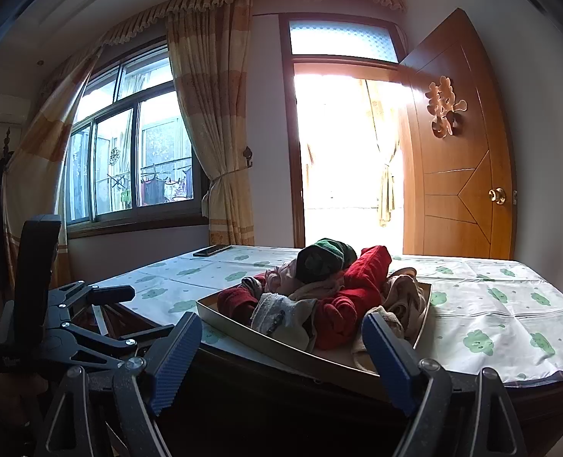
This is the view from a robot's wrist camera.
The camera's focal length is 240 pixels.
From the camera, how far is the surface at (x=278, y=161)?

Roughly 1.4 meters

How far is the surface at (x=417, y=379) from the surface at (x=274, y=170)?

Roughly 1.4 meters

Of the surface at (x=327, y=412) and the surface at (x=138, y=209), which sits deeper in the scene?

The surface at (x=138, y=209)

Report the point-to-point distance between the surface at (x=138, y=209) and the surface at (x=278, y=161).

Roughly 1.1 meters

